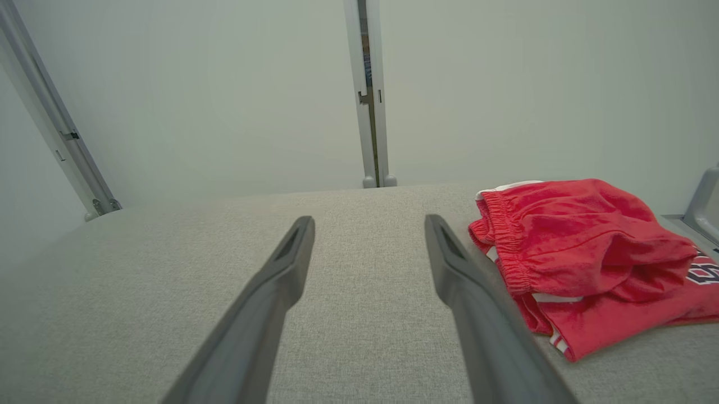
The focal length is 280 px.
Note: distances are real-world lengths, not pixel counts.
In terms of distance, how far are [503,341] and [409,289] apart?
9.39 inches

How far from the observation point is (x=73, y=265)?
40.9cm

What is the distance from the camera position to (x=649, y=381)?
192 mm

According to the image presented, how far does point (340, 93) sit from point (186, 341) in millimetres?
710

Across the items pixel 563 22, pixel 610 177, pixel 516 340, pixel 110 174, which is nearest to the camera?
pixel 516 340

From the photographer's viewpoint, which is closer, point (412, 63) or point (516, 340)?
point (516, 340)

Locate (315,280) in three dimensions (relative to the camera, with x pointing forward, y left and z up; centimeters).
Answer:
(31.5, 4.7, -9.0)

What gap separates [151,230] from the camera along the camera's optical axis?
1.557 ft

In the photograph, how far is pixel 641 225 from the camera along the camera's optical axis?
227 millimetres

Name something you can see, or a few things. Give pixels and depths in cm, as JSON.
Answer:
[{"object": "gathered waistband", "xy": [506, 247], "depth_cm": 25.4}]

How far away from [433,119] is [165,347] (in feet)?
2.54

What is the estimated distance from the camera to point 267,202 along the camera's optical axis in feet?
1.72

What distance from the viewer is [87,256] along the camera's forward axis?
426 millimetres

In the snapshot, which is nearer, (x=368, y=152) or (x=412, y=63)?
(x=412, y=63)

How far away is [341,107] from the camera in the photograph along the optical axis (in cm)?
82.1

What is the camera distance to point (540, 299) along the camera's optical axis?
241 millimetres

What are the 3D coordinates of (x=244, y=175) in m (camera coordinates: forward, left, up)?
(0.955, 0.388, 0.089)

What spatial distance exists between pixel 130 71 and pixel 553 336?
1161 millimetres
